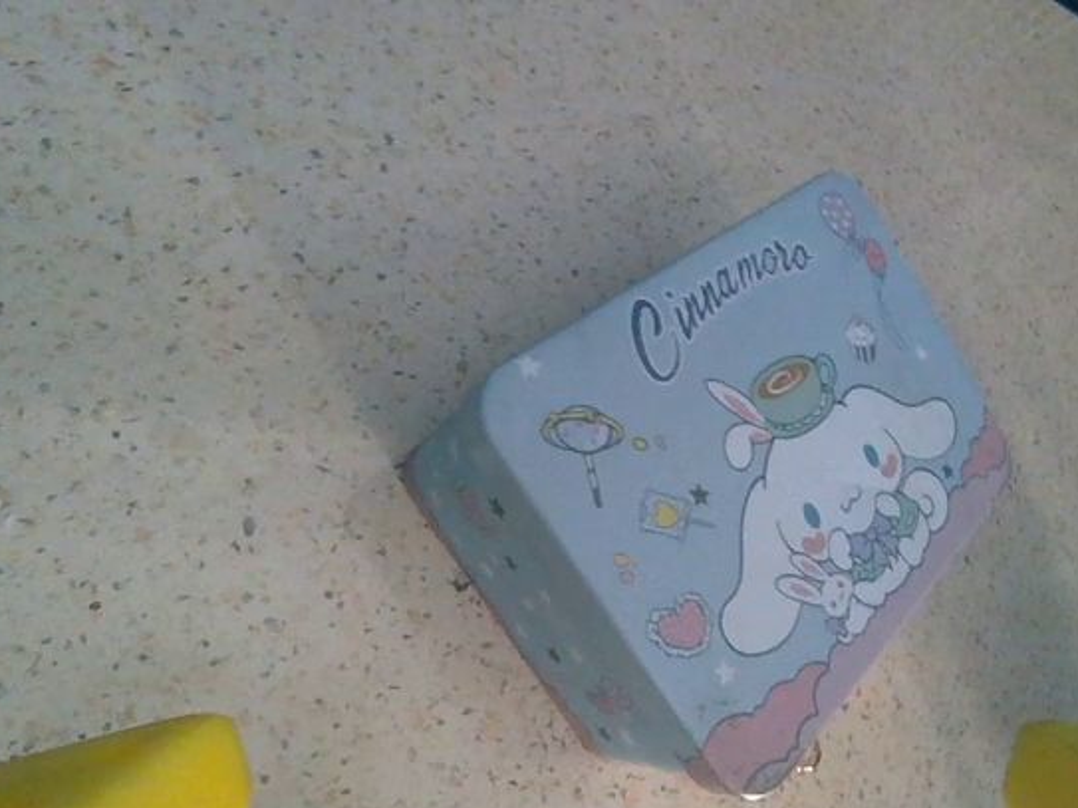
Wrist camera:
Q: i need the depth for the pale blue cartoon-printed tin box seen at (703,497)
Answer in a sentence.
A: Along the camera's viewing axis, the pale blue cartoon-printed tin box seen at (703,497) is 8.1 inches out.
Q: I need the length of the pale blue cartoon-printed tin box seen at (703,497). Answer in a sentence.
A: End to end, the pale blue cartoon-printed tin box seen at (703,497) spans about 7.3 inches.
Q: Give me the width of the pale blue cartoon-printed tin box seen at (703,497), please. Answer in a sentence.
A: The span of the pale blue cartoon-printed tin box seen at (703,497) from edge to edge is 5.0 inches.
